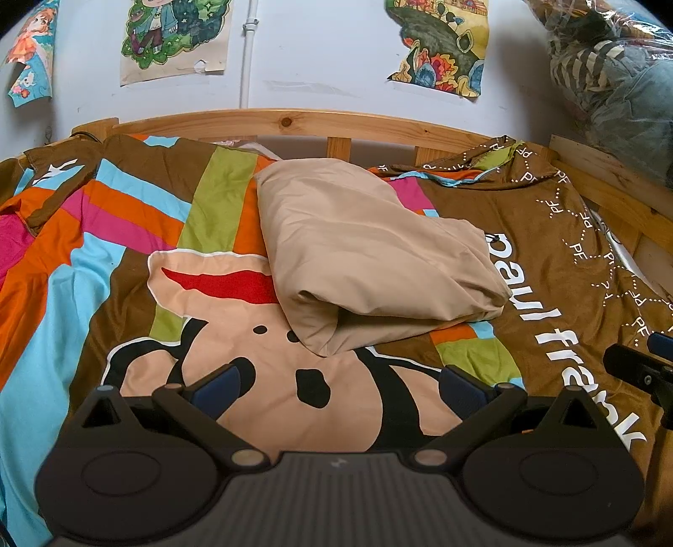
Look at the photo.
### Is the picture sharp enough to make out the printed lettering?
Yes, large white letters are readable

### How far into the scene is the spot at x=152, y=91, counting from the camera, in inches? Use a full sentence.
In camera coordinates, the spot at x=152, y=91 has a depth of 19 in.

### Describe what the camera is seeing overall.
A black gripper faces a bed or wooden-framed surface covered with a colorful striped blanket that has a cartoon monkey face on it. A crumpled beige piece of fabric or pillow sits on top. Behind it are a white wall with torn illustrated posters and a clear plastic bag of stuff at the upper right.

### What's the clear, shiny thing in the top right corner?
It's a transparent plastic bag stuffed with what looks like fabric, some of it striped and some grayish-blue.

